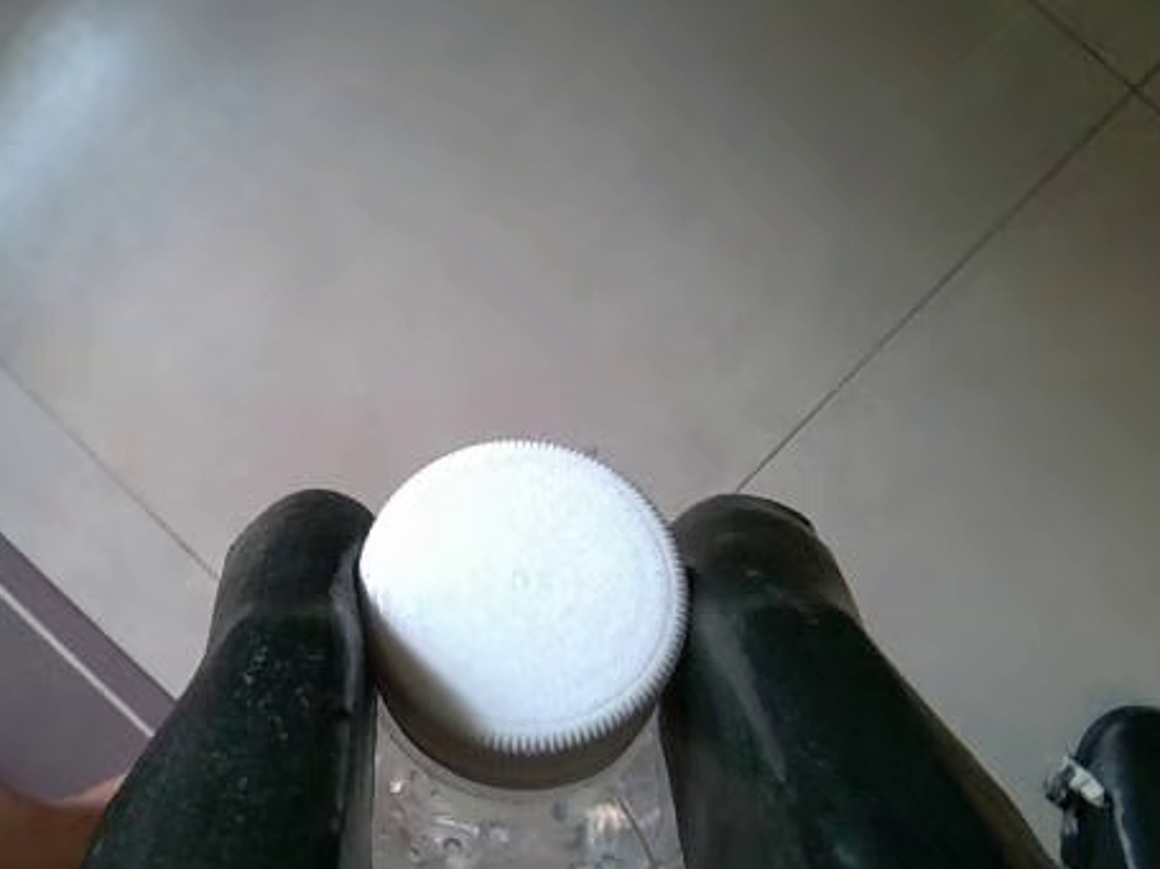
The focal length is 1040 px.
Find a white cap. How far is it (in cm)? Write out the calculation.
Pixel: (523, 582)
Endpoints: (522, 442), (522, 786)
Apparent span = 786 − 442 = 344 px
True span ≈ 2.9 cm
Depth = focal length × true span ÷ apparent span = 1040 × 2.9 ÷ 344 = 8.8 cm
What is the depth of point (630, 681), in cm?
7.8
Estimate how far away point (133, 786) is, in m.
0.062
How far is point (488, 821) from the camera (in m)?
0.102
